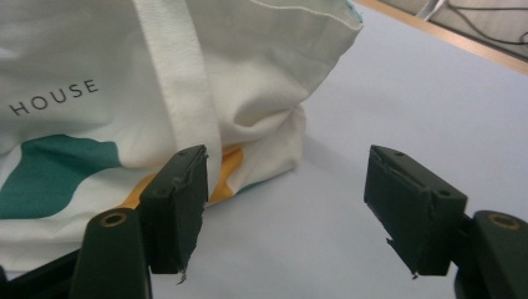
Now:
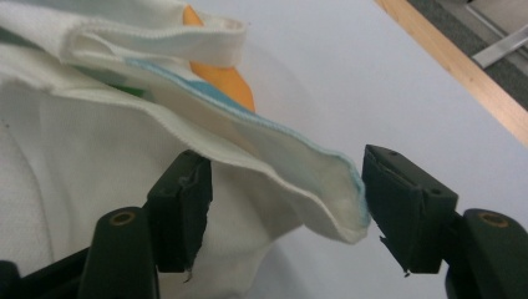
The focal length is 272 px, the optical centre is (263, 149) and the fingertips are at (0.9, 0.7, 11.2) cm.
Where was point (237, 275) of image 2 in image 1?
[291, 149]
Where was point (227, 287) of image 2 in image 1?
[286, 156]
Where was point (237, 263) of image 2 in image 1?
[288, 141]
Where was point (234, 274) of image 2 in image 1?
[289, 147]
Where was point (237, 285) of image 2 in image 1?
[293, 154]
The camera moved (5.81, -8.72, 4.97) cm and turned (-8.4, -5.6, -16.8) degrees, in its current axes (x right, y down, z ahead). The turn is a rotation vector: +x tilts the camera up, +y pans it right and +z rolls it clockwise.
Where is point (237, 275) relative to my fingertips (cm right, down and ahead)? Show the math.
Match in image 1: (291, 149)
Lens distortion: small
Without the rotation = (291, 149) rotated by (8.4, 5.6, 16.8) degrees = (323, 121)
Disparity in y = 121 - 275 = -154 px
Pixels from centre = 121 - 149 = -28 px
Depth = (focal length * move down - pixels from centre * move ahead) / disparity = (272 * (-8.72) - (-28) * 4.97) / (-154) = (-2371.84 - (-139.16)) / (-154) = -2232.68 / (-154) = 14.5 cm
Right of the camera = (x - centre x) * depth / focal length = (237 - 263) * 14.5 / 272 = -1.4 cm
Down from the camera = (y - centre y) * depth / focal length = (275 - 149) * 14.5 / 272 = 6.7 cm
From the fingertips = (right, down, depth) - fingertips = (-1.4, 6.7, 14.5) - (0.9, 0.7, 11.2) = (-2.3, 6.0, 3.3) cm
Between the fingers? no
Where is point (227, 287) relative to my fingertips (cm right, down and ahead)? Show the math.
Match in image 1: (286, 156)
Lens distortion: small
Without the rotation = (286, 156) rotated by (8.4, 5.6, 16.8) degrees = (316, 127)
Disparity in y = 127 - 287 = -160 px
Pixels from centre = 127 - 149 = -22 px
Depth = (focal length * move down - pixels from centre * move ahead) / disparity = (272 * (-8.72) - (-22) * 4.97) / (-160) = (-2371.84 - (-109.34)) / (-160) = -2262.5 / (-160) = 14.1 cm
Right of the camera = (x - centre x) * depth / focal length = (227 - 263) * 14.1 / 272 = -1.9 cm
Down from the camera = (y - centre y) * depth / focal length = (287 - 149) * 14.1 / 272 = 7.2 cm
From the fingertips = (right, down, depth) - fingertips = (-1.9, 7.2, 14.1) - (0.9, 0.7, 11.2) = (-2.8, 6.5, 2.9) cm
Between the fingers? no
